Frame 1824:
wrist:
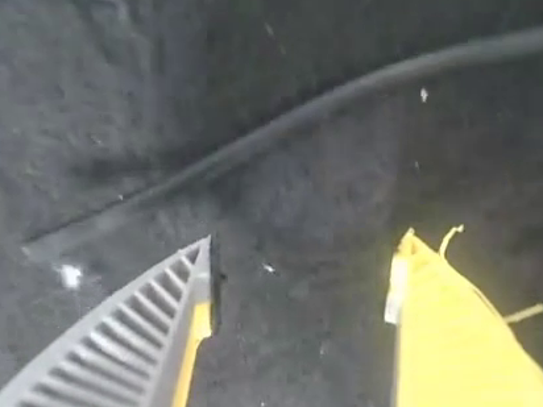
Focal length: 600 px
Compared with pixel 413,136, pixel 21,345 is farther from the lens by 25mm.
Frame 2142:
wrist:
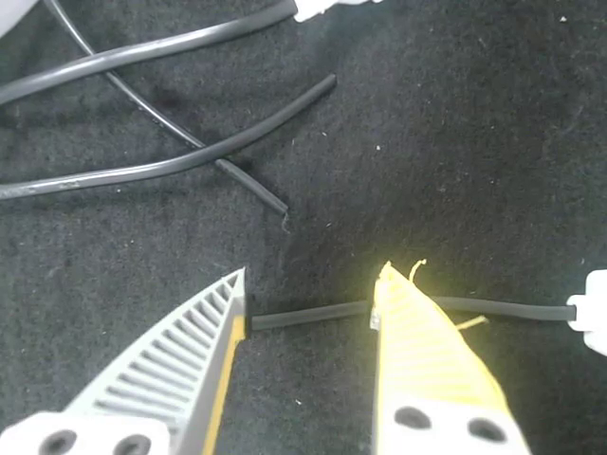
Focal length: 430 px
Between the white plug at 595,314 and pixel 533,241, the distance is 30mm.
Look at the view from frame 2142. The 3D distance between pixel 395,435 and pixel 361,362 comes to 78mm.
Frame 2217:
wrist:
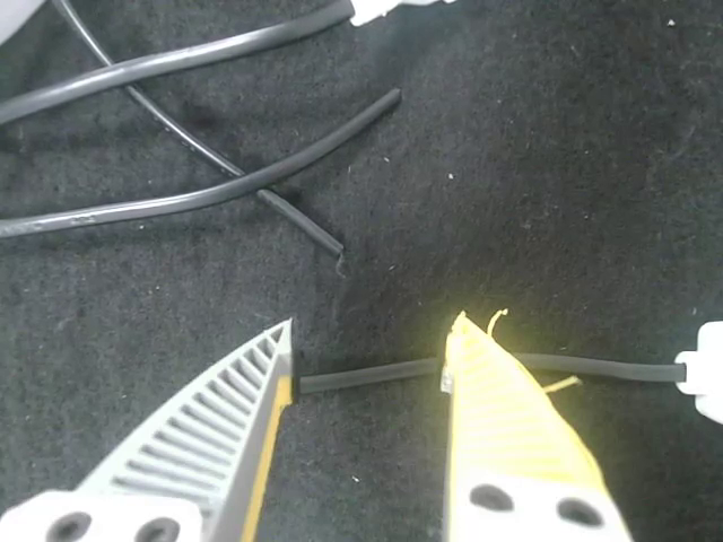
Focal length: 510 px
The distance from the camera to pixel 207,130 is 151mm.
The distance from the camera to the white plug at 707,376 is 143mm.
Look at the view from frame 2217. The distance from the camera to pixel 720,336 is 143mm.
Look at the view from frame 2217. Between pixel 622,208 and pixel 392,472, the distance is 102mm.
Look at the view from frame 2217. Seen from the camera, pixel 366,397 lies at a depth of 150mm.
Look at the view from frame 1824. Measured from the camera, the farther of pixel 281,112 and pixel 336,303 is pixel 336,303.
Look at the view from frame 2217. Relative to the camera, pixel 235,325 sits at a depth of 151mm.
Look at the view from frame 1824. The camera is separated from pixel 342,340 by 150mm.
